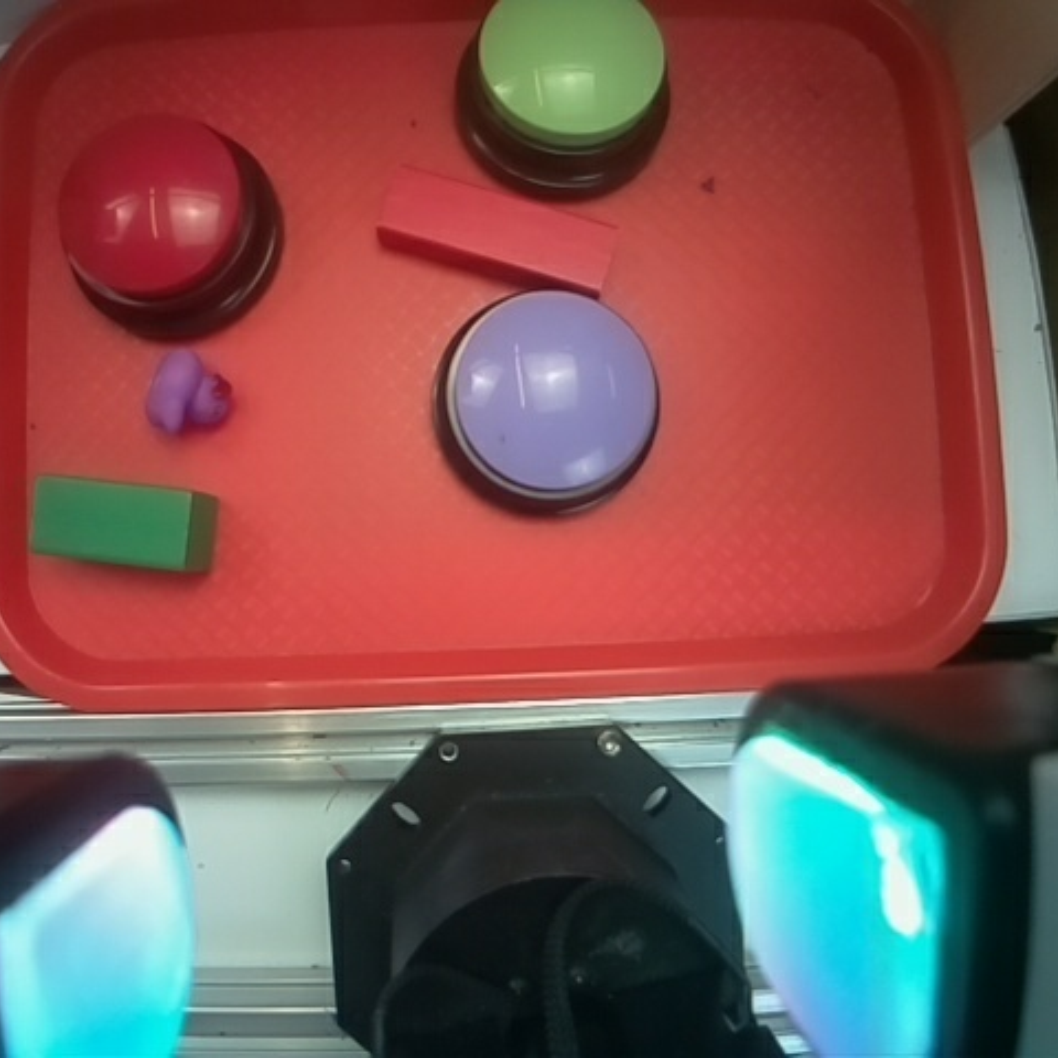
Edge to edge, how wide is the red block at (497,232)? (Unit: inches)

1.2 inches

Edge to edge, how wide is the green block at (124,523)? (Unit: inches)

1.2 inches

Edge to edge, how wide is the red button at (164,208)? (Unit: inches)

2.8 inches

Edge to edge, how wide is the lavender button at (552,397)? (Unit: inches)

3.1 inches

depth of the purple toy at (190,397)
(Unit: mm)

269 millimetres

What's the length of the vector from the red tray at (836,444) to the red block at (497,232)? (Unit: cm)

15.8 centimetres

